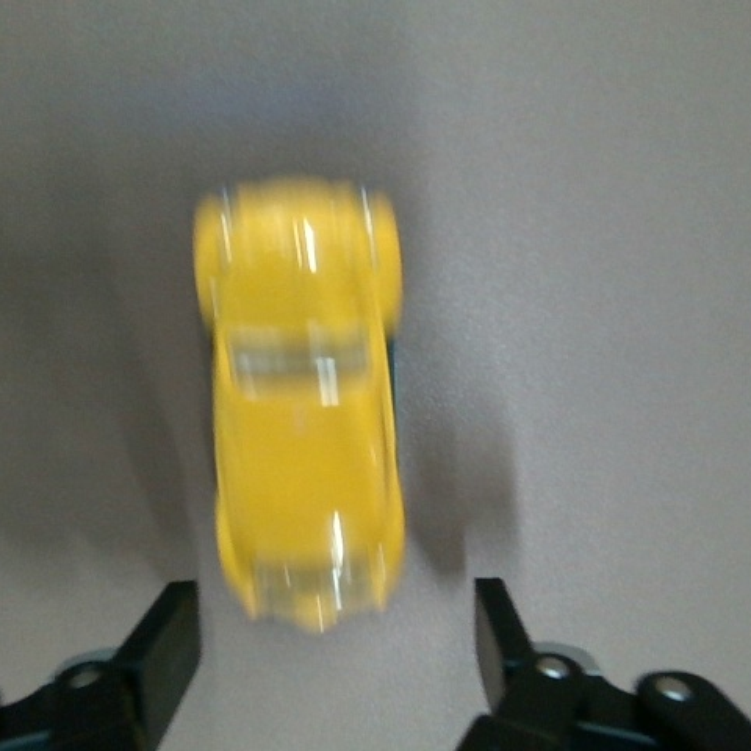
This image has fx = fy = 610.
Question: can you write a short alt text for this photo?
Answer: a blurry overhead view of a yellow toy car on a plain grey surface, with a black gripper at the bottom edge.

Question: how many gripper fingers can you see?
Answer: there are two gripper fingers in view.

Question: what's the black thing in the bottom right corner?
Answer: it's one of the gripper's fingers, with round metal screws or pins on it.

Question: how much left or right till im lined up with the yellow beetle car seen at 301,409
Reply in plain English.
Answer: The arm's lateral step to align the jaws with the yellow beetle car seen at 301,409 is 0.2 inches to the left.

